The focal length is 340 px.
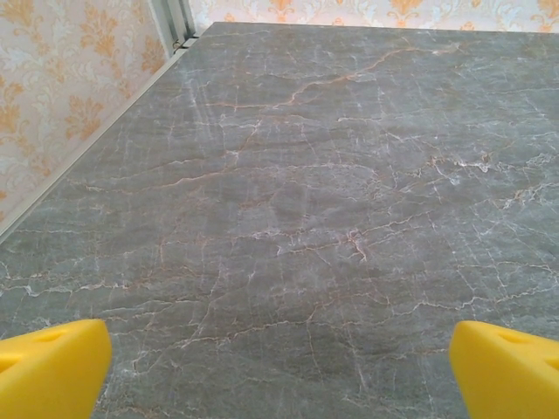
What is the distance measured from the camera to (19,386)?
0.063 metres

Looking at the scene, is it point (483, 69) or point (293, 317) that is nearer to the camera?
point (293, 317)

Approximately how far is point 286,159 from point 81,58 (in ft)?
0.839

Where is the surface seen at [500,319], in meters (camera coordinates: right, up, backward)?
(0.109, -0.053, -0.165)

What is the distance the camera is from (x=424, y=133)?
0.847 ft

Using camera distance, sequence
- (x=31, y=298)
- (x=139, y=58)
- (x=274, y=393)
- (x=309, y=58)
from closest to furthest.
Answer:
(x=274, y=393), (x=31, y=298), (x=309, y=58), (x=139, y=58)

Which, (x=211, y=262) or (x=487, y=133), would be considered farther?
(x=487, y=133)

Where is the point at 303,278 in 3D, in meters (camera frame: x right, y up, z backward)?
(0.015, -0.038, -0.188)

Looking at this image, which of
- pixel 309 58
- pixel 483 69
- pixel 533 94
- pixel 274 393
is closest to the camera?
pixel 274 393

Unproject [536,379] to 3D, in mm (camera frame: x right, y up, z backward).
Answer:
(50, -32, -65)

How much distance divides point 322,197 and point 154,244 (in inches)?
4.37

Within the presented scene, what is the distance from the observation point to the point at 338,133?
267 mm

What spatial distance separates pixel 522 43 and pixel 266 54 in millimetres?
254

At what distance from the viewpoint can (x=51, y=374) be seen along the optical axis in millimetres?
71

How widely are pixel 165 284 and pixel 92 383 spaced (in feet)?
0.356

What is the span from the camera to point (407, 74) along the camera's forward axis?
314mm

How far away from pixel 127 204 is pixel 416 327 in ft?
0.639

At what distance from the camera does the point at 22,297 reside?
196 mm

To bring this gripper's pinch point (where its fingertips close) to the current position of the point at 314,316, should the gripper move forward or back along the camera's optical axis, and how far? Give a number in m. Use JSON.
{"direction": "forward", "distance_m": 0.080}

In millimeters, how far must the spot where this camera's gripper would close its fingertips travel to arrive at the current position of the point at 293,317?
84

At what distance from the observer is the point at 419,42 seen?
35.2cm

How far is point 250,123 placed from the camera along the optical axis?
0.286 metres

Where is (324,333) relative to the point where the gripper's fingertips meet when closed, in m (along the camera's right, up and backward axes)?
(0.023, -0.026, -0.075)

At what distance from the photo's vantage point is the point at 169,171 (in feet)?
0.838

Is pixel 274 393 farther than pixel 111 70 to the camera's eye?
No

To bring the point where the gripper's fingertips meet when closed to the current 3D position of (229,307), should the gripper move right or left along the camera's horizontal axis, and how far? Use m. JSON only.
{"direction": "left", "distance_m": 0.025}

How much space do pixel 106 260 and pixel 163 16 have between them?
0.364 m
